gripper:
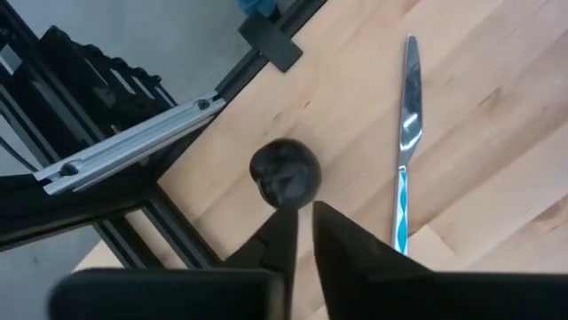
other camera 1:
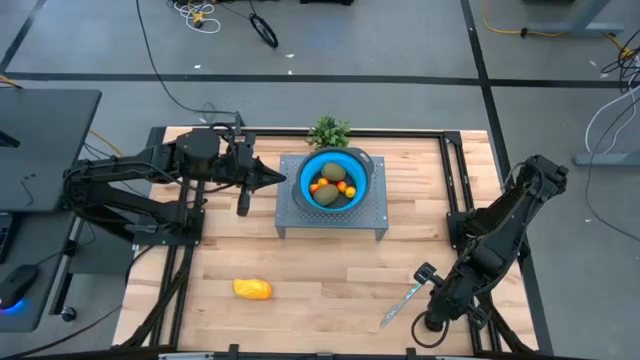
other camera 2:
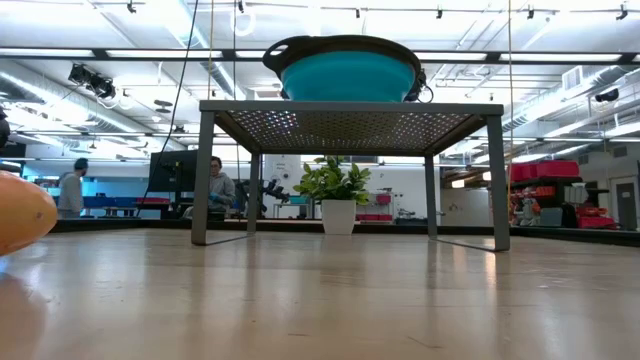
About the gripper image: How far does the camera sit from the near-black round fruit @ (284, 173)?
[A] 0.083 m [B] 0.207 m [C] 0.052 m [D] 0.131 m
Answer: B
